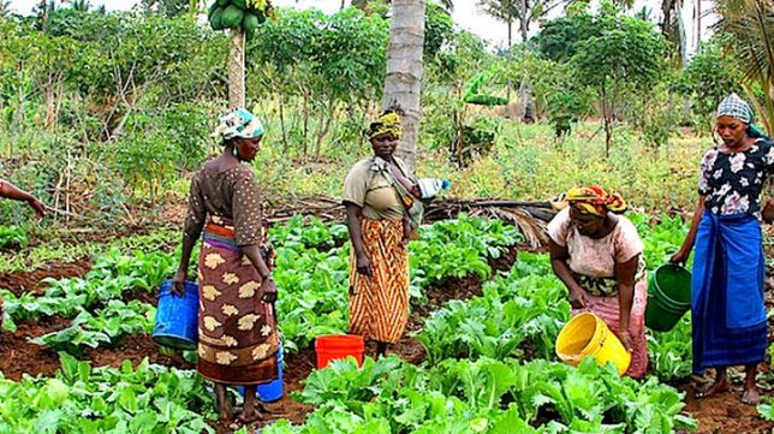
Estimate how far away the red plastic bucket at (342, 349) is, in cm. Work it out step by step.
Endpoints: (314, 352), (365, 348)
True span: about 29.2 cm
Apparent span = sqrt((365 - 314)^2 + (352 - 348)^2) = 51 px
Focal length: about 920 px
Distance from the camera = focal length * true span / apparent span = 920 * 29.2 / 51 = 526.7 cm
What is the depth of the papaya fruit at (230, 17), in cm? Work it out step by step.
Endpoints: (231, 4), (231, 28)
True span: about 27.6 cm
Apparent span = 28 - 4 = 24 px
Distance from the camera = focal length * true span / apparent span = 920 * 27.6 / 24 = 1058.0 cm
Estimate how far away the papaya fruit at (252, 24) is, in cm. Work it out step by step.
Endpoints: (257, 15), (246, 34)
True span: about 25.2 cm
Apparent span = sqrt((257 - 246)^2 + (34 - 15)^2) = 22 px
Distance from the camera = focal length * true span / apparent span = 920 * 25.2 / 22 = 1053.8 cm
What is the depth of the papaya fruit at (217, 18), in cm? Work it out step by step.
Endpoints: (218, 6), (218, 30)
True span: about 27.5 cm
Apparent span = 30 - 6 = 24 px
Distance from the camera = focal length * true span / apparent span = 920 * 27.5 / 24 = 1054.2 cm
